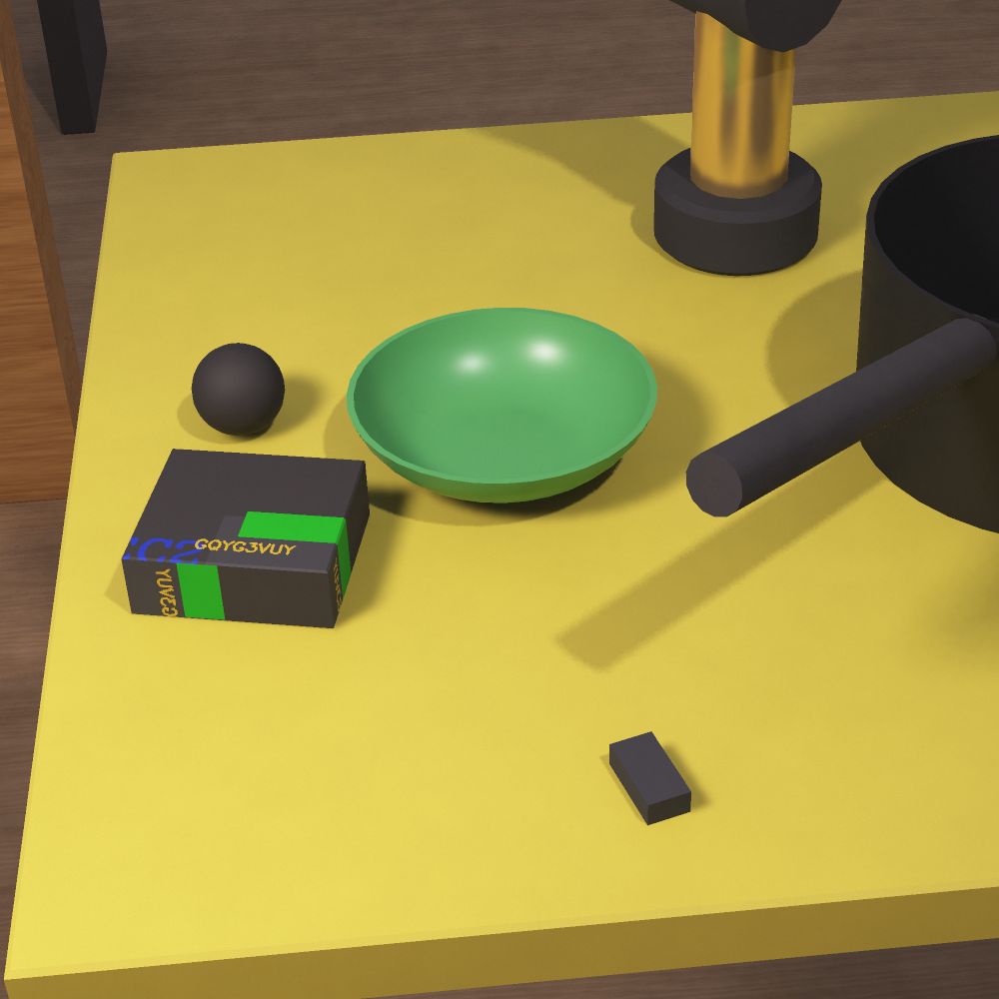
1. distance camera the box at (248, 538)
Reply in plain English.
The depth of the box at (248, 538) is 74.7 centimetres.
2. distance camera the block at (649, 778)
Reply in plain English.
The depth of the block at (649, 778) is 66.7 centimetres.
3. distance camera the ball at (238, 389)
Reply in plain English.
The depth of the ball at (238, 389) is 82.3 centimetres.
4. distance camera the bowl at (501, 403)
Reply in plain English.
The depth of the bowl at (501, 403) is 85.7 centimetres.
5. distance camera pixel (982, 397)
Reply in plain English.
The depth of pixel (982, 397) is 74.8 centimetres.
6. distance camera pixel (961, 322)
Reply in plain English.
The depth of pixel (961, 322) is 73.0 centimetres.
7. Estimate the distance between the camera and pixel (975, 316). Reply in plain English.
The distance between the camera and pixel (975, 316) comes out to 73.4 centimetres.
